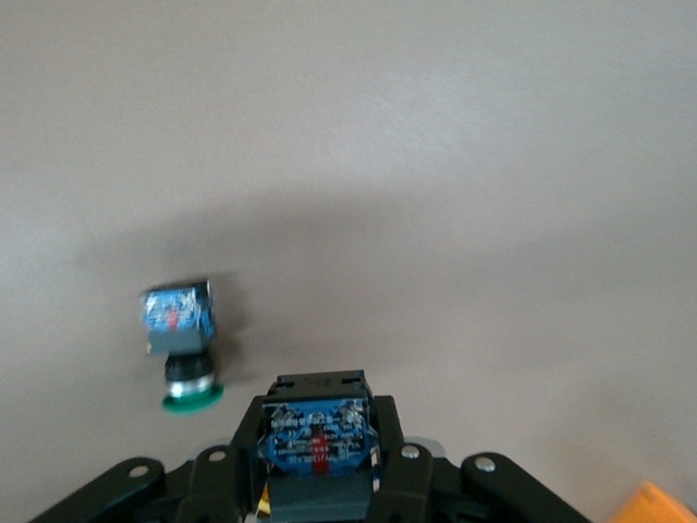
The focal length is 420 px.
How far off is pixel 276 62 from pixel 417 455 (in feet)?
0.761

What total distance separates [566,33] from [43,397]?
42.1 centimetres

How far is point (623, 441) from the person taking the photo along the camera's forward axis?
0.991 ft

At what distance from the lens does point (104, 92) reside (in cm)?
25.7

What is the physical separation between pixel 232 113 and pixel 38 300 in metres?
0.183

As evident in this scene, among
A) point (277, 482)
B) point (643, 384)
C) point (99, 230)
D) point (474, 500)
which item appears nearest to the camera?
point (474, 500)

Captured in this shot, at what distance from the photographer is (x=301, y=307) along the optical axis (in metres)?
0.283

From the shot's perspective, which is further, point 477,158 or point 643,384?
point 643,384

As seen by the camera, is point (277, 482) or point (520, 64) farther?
point (520, 64)

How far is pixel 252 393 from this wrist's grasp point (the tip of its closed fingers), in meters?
0.148

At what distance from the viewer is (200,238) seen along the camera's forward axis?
27.5 cm

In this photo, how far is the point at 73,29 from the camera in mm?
250

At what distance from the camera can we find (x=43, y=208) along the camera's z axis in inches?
10.66

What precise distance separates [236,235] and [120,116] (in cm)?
10.2

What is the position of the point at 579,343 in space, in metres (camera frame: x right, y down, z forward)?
(0.158, 0.055, 0.288)

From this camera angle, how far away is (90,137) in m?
0.262

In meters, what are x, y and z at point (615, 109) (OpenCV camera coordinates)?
(0.164, -0.095, 0.259)

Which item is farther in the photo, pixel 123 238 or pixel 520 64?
pixel 123 238

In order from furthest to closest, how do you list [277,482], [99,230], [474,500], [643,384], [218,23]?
[643,384], [99,230], [218,23], [277,482], [474,500]

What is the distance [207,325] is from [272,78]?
0.159 metres

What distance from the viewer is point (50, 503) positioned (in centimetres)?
31.2

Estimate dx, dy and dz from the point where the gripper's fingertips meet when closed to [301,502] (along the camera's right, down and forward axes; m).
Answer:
(-0.005, 0.017, -0.029)

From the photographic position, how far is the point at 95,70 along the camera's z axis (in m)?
0.255

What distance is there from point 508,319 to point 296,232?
0.503ft

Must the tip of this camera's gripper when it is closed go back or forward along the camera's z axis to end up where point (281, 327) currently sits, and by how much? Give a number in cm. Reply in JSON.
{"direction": "forward", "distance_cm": 12.2}

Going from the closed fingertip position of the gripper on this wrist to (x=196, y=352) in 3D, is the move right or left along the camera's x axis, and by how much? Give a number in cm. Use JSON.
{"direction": "left", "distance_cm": 8.9}

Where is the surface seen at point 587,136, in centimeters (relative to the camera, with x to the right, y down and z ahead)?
(14.8, -7.9, 26.2)
